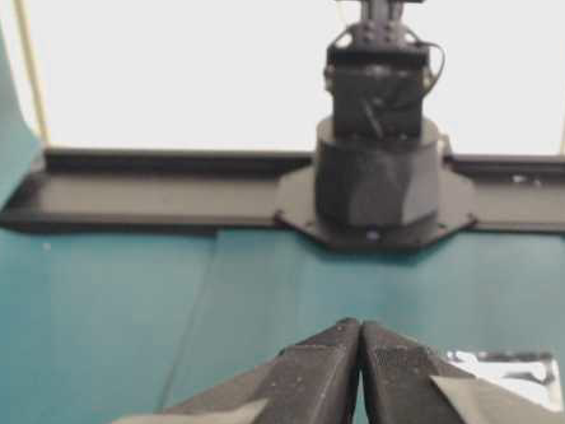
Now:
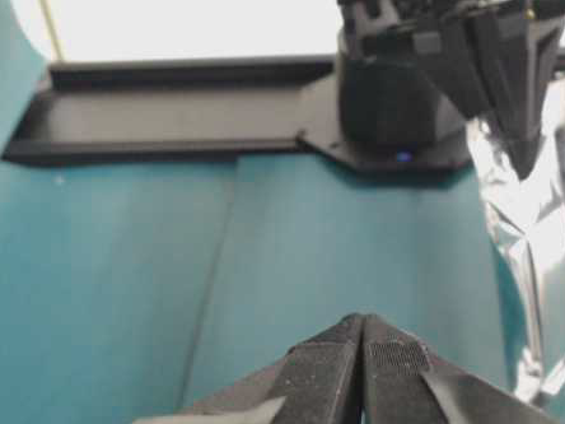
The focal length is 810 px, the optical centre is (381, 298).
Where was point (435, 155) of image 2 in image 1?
[403, 236]
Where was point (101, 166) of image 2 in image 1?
[87, 234]
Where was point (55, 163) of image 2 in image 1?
[44, 230]
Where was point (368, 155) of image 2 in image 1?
[340, 233]
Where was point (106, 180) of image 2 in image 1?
[91, 246]
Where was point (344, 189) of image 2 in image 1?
[316, 261]
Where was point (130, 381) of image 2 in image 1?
[104, 415]
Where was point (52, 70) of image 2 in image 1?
[46, 153]
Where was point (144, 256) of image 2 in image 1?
[124, 310]
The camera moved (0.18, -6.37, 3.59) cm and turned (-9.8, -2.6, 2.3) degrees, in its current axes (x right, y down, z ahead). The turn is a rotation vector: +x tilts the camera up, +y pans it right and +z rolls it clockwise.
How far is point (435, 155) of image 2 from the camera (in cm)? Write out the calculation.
Match in image 1: (403, 236)
Lens distortion: small
With the camera's turn undone = (403, 236) rotated by (9.8, 2.6, -2.3) degrees = (436, 91)
Shift in y = 91 − 155 = -64 px
Pixels from centre = 91 − 298 = -207 px
Depth = (focal length × move down − pixels from centre × move ahead) / shift = (810 × (-6.37) − (-207) × 3.59) / (-64) = (-5159.7 − (-743.13)) / (-64) = -4416.57 / (-64) = 69.0 cm
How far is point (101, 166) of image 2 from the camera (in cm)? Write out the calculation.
Match in image 1: (87, 234)
Lens distortion: small
With the camera's turn undone = (87, 234) rotated by (9.8, 2.6, -2.3) degrees = (116, 105)
Shift in y = 105 − 166 = -61 px
Pixels from centre = 105 − 298 = -193 px
Depth = (focal length × move down − pixels from centre × move ahead) / shift = (810 × (-6.37) − (-193) × 3.59) / (-61) = (-5159.7 − (-692.87)) / (-61) = -4466.83 / (-61) = 73.2 cm
